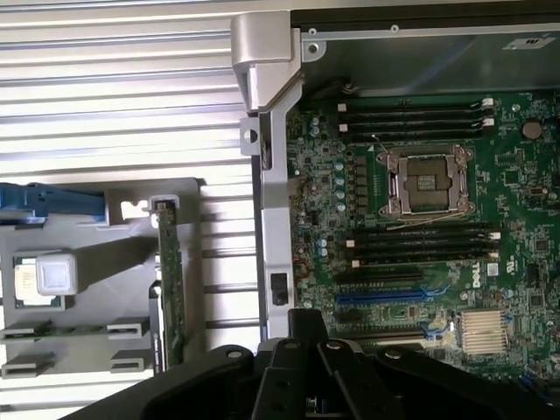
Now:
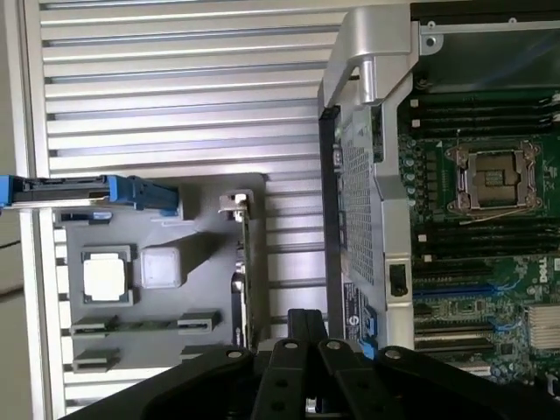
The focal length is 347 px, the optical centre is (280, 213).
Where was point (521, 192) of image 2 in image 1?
[453, 197]
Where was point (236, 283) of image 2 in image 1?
[155, 289]
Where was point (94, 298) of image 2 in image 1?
[25, 303]
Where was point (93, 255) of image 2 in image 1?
[24, 260]
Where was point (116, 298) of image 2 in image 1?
[48, 303]
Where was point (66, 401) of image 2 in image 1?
[1, 406]
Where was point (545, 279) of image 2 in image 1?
[478, 284]
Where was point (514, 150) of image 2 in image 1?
[445, 155]
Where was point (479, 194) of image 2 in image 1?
[411, 199]
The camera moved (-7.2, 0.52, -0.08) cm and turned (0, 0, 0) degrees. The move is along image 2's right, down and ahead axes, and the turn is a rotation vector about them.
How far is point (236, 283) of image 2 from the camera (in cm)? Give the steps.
Match in image 1: (155, 289)
Lens distortion: small
Without the rotation = (155, 289) rotated by (0, 0, 0) degrees = (155, 289)
Disparity in x = 155 − 236 = -81 px
Pixels from centre = 155 − 280 = -125 px
Depth = (focal length × move right − pixels from centre × move ahead) / disparity = (347 × (-7.2) − (-125) × (-0.08)) / (-81) = (-2498.4 − 10) / (-81) = -2508.4 / (-81) = 31.0 cm
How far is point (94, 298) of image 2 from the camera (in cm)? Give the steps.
Match in image 1: (25, 303)
Lens distortion: small
Without the rotation = (25, 303) rotated by (0, 0, 0) degrees = (25, 303)
Disparity in x = 25 − 94 = -69 px
Pixels from centre = 25 − 280 = -255 px
Depth = (focal length × move right − pixels from centre × move ahead) / disparity = (347 × (-7.2) − (-255) × (-0.08)) / (-69) = (-2498.4 − 20.4) / (-69) = -2518.8 / (-69) = 36.5 cm
